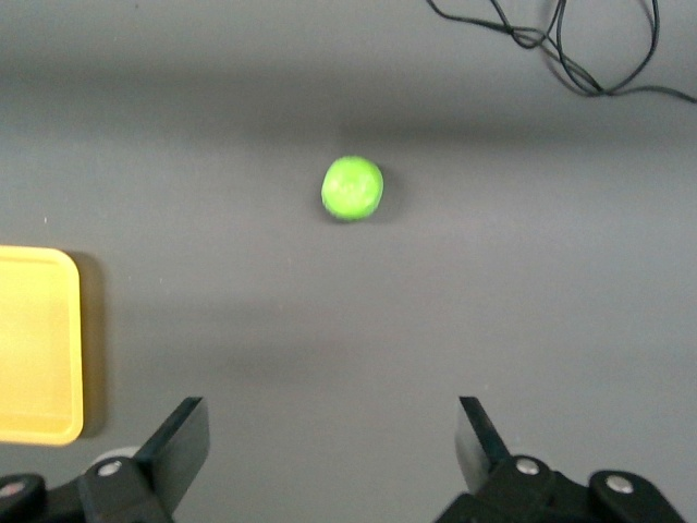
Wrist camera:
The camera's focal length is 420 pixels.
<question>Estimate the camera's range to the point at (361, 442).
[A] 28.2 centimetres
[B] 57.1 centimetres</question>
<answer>B</answer>
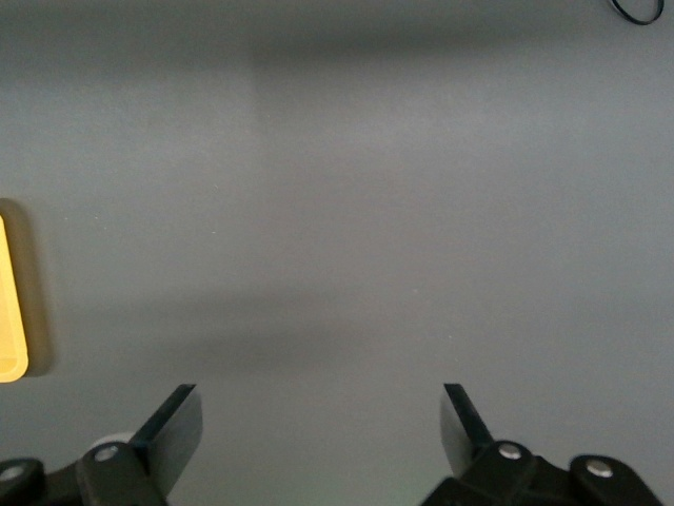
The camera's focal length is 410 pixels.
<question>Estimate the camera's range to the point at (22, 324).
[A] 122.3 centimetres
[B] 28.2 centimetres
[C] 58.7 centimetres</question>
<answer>C</answer>
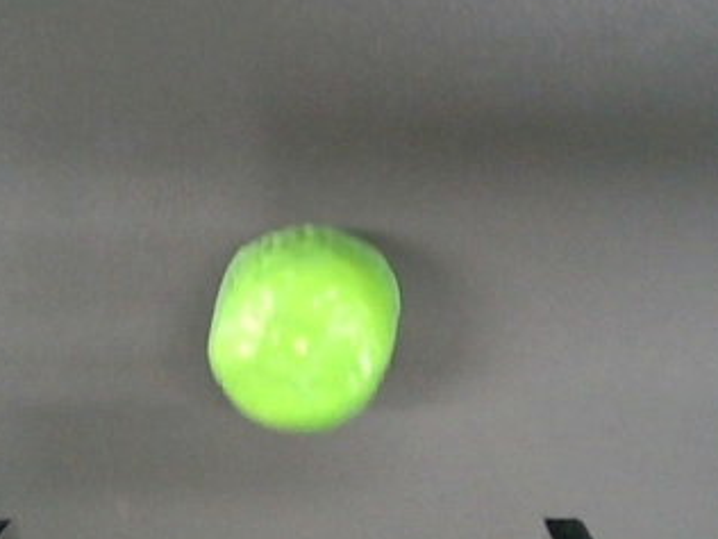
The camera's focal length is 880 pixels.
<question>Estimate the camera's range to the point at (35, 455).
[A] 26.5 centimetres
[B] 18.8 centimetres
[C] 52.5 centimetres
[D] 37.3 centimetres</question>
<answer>D</answer>
